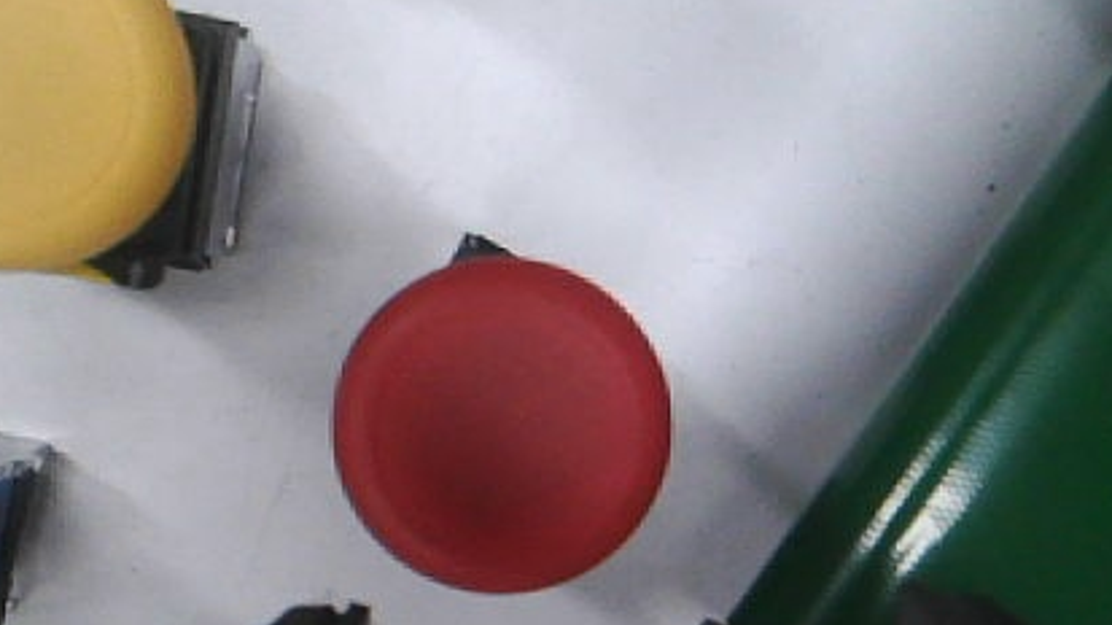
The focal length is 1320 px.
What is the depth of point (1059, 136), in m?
0.231
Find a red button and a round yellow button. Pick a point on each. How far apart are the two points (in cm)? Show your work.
Red button: at (504, 394), depth ≈ 14.7 cm
Round yellow button: at (1, 84), depth ≈ 13.7 cm
Gap across the image ≈ 6.0 cm
Depth gap = 14.7 − 13.7 = 1.0 cm
Straight-line distance = √(gap across the image² + depth gap²) = √(6.0² + 1.0²) = 6.1 cm
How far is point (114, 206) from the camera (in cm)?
14.0
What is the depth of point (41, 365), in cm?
21.2
